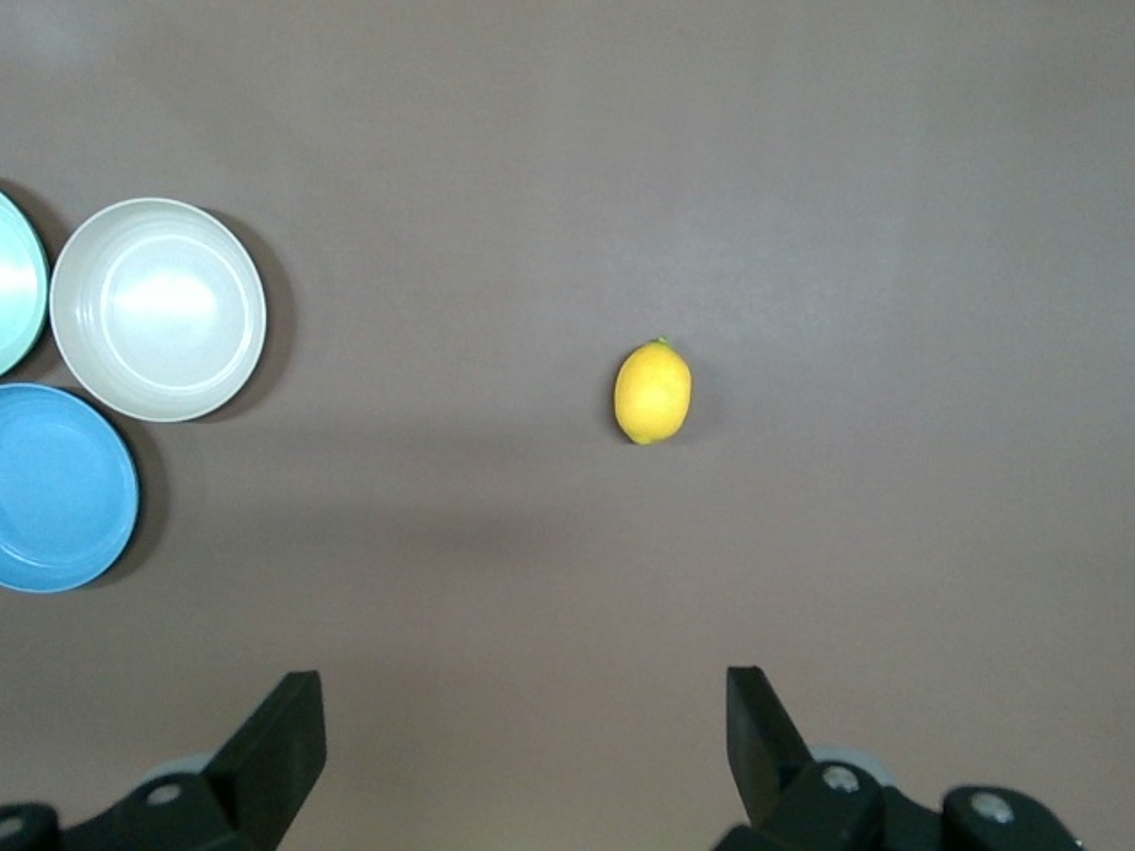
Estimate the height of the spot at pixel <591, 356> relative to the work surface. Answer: 0.0 centimetres
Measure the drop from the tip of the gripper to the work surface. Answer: 47.1 centimetres
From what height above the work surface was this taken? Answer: 62.7 centimetres
